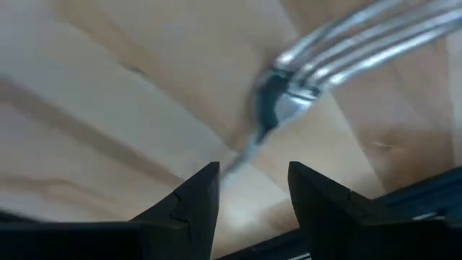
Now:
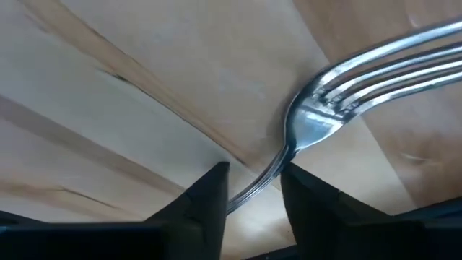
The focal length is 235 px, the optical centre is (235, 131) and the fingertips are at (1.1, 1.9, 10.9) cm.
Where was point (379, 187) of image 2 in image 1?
[353, 172]
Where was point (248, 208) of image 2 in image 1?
[235, 196]
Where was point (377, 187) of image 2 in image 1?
[352, 172]
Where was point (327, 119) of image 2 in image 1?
[295, 98]
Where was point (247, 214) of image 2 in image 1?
[234, 203]
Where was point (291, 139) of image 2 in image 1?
[263, 119]
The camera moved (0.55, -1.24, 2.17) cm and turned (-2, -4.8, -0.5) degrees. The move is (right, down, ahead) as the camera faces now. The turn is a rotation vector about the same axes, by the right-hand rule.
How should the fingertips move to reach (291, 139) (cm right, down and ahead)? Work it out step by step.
Same point in image 1: (263, 119)
Lens distortion: small
Without the rotation = (263, 119) rotated by (2, 4.8, 0.5) degrees = (283, 111)
Disparity in y = 111 - 139 = -28 px
Pixels from centre = 111 - 131 = -20 px
Depth = (focal length * move down - pixels from centre * move ahead) / disparity = (235 * (-1.24) - (-20) * 2.17) / (-28) = (-291.4 - (-43.4)) / (-28) = -248 / (-28) = 8.9 cm
Right of the camera = (x - centre x) * depth / focal length = (291 - 235) * 8.9 / 235 = 2.1 cm
Down from the camera = (y - centre y) * depth / focal length = (139 - 131) * 8.9 / 235 = 0.3 cm
Offset = (right, down, depth) - fingertips = (2.1, 0.3, 8.9) - (1.1, 1.9, 10.9) = (1.0, -1.6, -2.0) cm
Is that point where the fingertips would close? no
